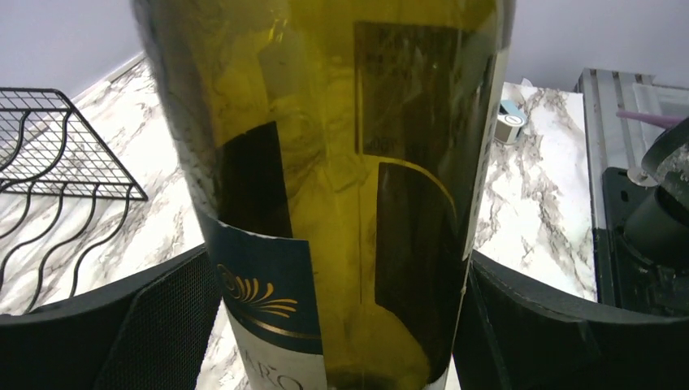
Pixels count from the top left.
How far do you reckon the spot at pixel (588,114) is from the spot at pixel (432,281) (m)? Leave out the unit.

0.510

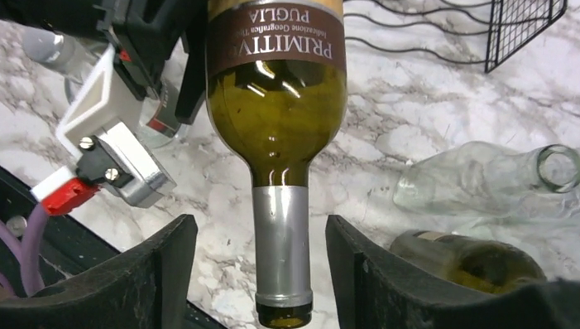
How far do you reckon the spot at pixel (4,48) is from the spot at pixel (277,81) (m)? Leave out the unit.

0.556

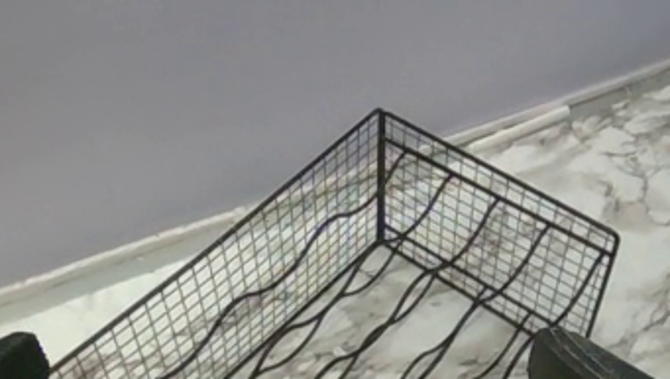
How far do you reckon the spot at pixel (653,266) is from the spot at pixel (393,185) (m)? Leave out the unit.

0.234

